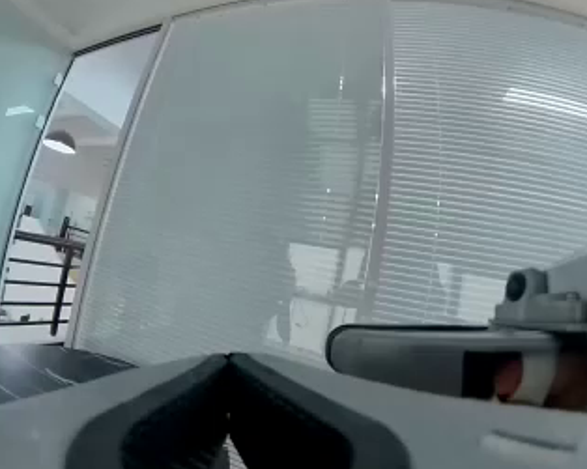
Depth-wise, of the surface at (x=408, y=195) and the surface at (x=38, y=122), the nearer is the surface at (x=408, y=195).
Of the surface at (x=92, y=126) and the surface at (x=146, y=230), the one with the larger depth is the surface at (x=92, y=126).
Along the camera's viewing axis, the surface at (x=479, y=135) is 0.86 m out.
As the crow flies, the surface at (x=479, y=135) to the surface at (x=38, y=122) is 2.35 m.
